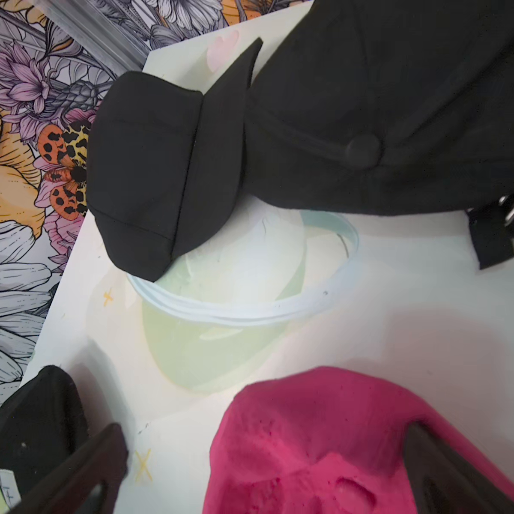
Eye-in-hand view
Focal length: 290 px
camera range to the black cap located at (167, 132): 25.4 centimetres.
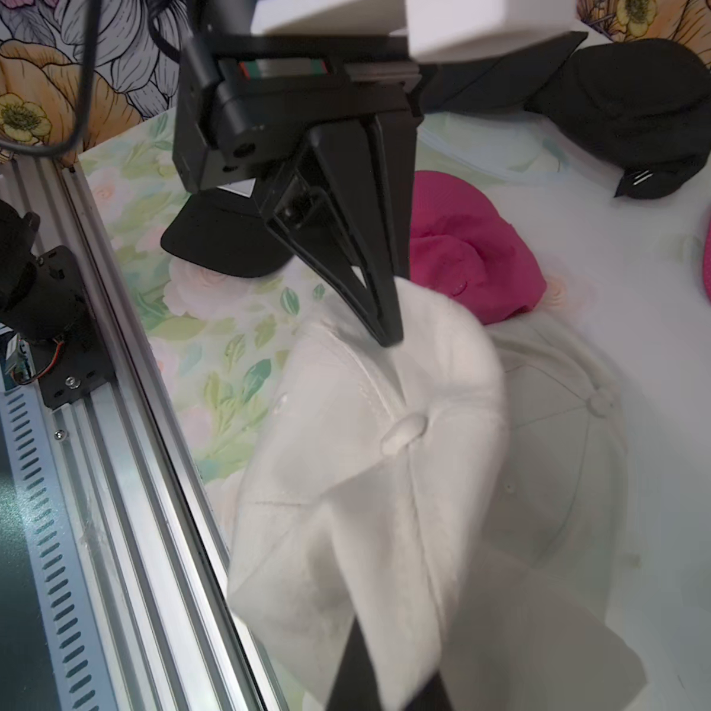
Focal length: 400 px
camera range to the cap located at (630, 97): 40.1 centimetres.
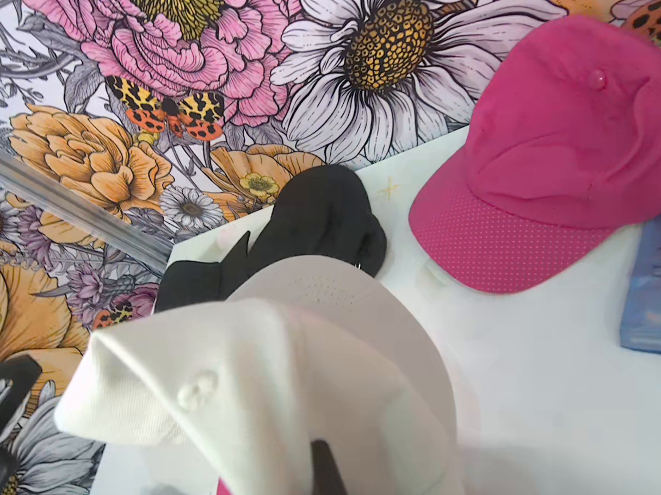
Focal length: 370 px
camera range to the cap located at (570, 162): 27.8 centimetres.
